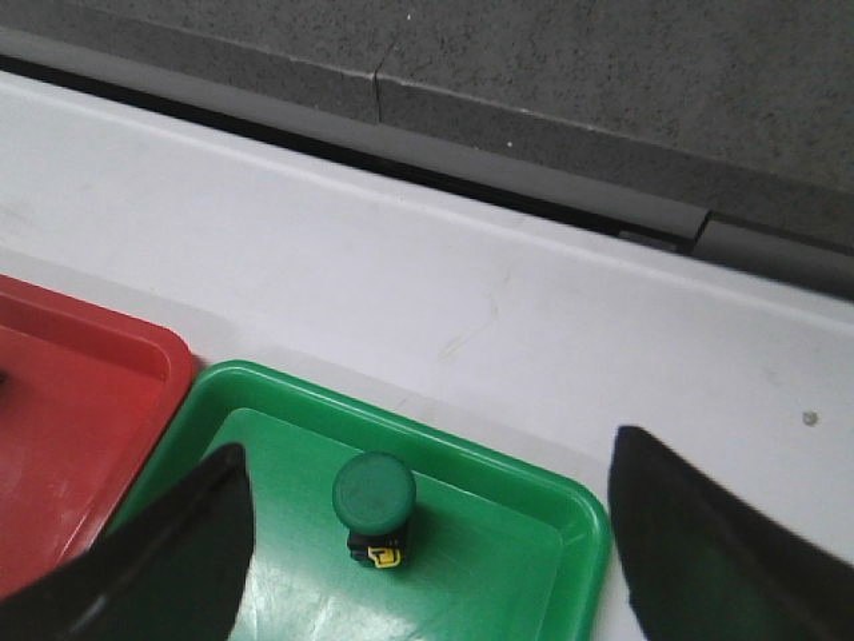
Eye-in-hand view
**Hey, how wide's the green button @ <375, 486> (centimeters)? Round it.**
around 4 cm

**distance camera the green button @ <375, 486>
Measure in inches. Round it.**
around 12 in

